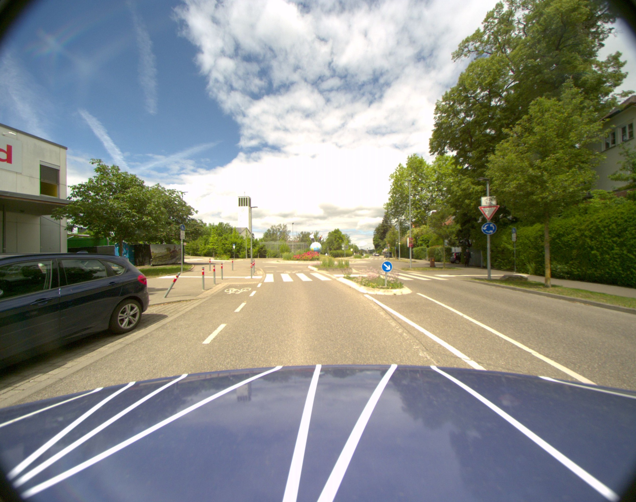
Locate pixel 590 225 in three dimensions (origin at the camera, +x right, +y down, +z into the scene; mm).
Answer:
(12895, -1327, 10601)

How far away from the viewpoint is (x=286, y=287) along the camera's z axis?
1014 centimetres

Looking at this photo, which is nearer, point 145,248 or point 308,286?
point 308,286

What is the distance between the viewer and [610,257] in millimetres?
9702

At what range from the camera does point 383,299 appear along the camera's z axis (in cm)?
746

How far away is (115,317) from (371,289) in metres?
7.18

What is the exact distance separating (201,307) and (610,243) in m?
16.6

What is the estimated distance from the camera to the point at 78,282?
176 inches

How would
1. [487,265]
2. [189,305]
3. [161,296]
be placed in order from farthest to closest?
1. [487,265]
2. [161,296]
3. [189,305]

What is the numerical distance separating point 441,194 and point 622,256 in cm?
4970

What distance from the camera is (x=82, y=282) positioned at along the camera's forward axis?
13.6ft

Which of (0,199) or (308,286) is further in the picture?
(0,199)

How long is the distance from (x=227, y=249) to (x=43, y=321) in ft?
160

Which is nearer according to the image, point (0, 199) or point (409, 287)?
point (409, 287)

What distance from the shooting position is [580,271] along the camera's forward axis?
1108cm

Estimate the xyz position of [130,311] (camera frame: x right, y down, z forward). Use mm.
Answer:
(-3710, 1136, 4386)

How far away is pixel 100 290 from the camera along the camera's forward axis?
396 centimetres

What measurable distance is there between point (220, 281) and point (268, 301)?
19.1 ft

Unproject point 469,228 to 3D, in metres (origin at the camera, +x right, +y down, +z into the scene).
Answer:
(14.96, -2.52, 22.28)

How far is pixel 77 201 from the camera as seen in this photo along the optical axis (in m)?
13.2

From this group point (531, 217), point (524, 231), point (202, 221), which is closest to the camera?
point (531, 217)

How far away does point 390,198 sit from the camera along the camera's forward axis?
57934mm

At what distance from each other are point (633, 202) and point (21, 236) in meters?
36.0
